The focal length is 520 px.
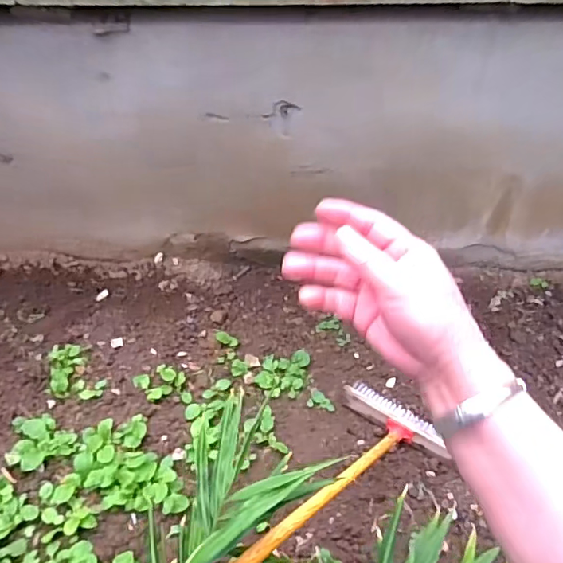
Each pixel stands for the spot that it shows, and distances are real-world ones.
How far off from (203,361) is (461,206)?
857 mm

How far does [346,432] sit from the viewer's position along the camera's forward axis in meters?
1.393

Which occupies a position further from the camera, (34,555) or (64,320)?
(64,320)

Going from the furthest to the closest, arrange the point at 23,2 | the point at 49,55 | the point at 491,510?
1. the point at 49,55
2. the point at 23,2
3. the point at 491,510

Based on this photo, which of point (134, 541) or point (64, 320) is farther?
point (64, 320)

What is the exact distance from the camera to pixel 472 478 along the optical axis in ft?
1.018

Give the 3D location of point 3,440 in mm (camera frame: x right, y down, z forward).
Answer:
(-654, 377, 1271)

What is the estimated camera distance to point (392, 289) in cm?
32.3

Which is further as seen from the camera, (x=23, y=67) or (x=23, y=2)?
(x=23, y=67)

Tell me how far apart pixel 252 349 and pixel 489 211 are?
0.804 m

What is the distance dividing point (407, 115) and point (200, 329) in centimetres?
82.2

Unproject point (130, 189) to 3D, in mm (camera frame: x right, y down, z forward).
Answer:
(-435, -266, 1534)

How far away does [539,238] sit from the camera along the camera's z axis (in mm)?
1574

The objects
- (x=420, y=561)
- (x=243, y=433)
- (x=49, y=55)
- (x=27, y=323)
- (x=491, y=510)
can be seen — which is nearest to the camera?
(x=491, y=510)

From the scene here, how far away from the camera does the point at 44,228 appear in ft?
5.355

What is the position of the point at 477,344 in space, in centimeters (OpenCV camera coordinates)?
(12.2, 3.9, 31.3)

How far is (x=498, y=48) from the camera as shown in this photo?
3.551ft

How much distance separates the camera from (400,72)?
118.6cm

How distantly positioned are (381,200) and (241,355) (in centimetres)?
59.8

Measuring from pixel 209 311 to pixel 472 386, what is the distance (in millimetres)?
1303

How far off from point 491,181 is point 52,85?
1.131 meters

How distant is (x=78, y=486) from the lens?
3.946 ft

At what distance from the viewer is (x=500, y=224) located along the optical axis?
5.000ft
